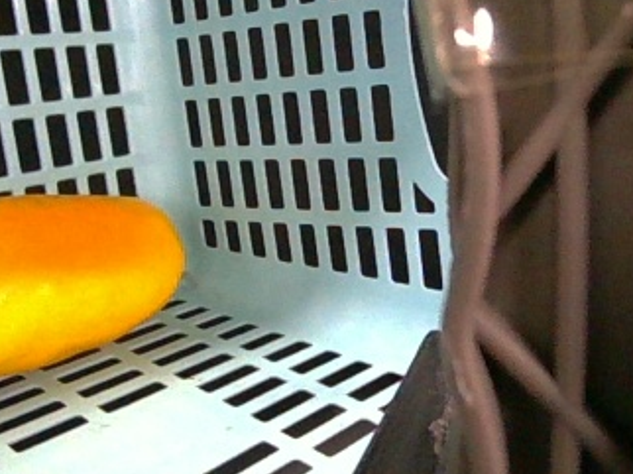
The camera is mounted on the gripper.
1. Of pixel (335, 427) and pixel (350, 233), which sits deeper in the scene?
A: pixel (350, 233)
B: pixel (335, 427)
A
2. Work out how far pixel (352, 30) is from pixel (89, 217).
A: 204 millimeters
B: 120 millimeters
B
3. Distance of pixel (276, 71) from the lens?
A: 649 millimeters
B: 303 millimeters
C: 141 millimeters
B
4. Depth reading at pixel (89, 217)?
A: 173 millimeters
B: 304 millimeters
B
